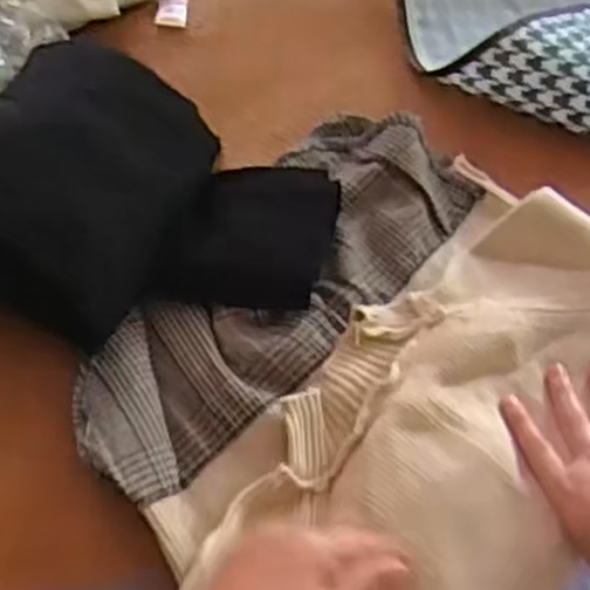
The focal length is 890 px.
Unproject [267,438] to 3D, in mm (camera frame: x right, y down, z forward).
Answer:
(-19, 99, 613)

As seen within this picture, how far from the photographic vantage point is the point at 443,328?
0.64 metres

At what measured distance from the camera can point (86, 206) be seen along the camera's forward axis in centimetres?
65.3

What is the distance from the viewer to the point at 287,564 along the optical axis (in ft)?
1.54

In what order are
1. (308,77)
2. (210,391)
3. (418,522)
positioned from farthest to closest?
(308,77), (210,391), (418,522)

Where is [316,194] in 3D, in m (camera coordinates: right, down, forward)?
(0.017, -0.075, 0.674)

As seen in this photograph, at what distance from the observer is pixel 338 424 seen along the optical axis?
621 millimetres

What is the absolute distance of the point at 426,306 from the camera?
0.65m

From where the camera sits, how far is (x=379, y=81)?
0.80m

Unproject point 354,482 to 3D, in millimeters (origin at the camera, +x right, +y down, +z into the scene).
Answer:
(40, 126, 595)

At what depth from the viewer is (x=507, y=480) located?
58.6cm

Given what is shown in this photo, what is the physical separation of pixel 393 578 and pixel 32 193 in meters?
0.35

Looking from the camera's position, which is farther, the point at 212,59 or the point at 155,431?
the point at 212,59

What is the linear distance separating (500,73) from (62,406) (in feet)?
1.44

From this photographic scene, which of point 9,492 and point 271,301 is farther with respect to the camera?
point 271,301

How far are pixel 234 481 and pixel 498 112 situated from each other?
396 millimetres

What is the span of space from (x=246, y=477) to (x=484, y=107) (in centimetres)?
38.9

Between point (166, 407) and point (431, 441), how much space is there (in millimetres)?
189

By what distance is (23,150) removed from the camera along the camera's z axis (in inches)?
24.75

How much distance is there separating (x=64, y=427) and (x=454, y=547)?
28.1 centimetres

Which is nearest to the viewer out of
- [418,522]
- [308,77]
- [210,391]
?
[418,522]

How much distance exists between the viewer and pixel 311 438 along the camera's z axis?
611 millimetres
